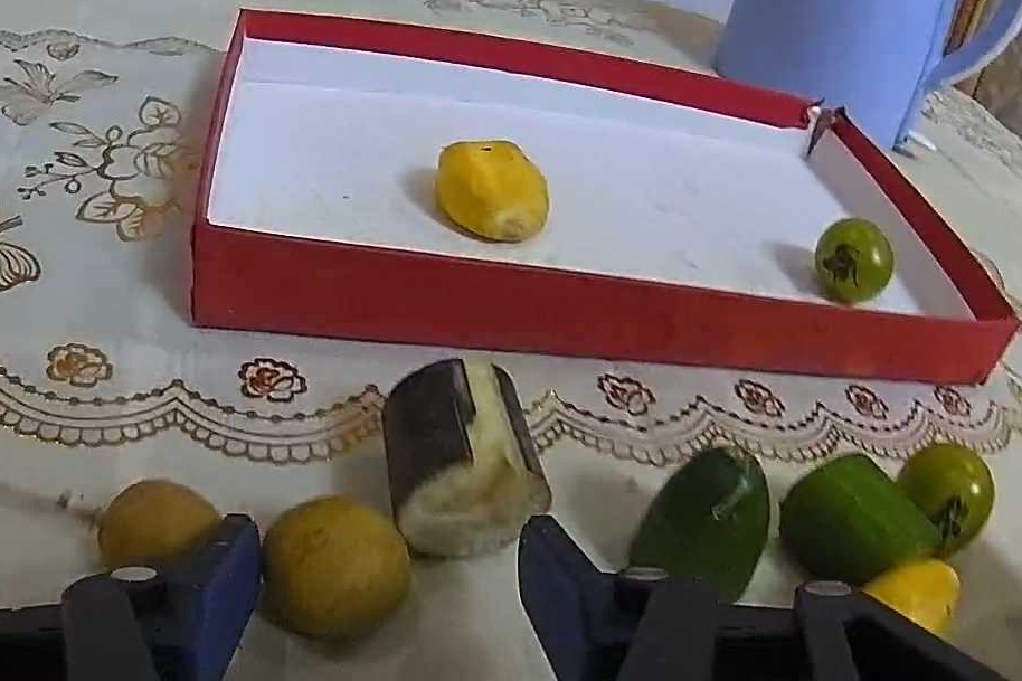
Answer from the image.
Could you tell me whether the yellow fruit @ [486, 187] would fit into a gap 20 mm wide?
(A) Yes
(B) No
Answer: B
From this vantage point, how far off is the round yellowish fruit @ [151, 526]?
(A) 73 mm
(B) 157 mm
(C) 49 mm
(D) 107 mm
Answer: B
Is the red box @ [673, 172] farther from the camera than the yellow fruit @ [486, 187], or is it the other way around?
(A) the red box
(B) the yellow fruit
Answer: A
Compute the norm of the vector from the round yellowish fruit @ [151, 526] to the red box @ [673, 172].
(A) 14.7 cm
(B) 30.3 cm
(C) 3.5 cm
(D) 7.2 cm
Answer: B
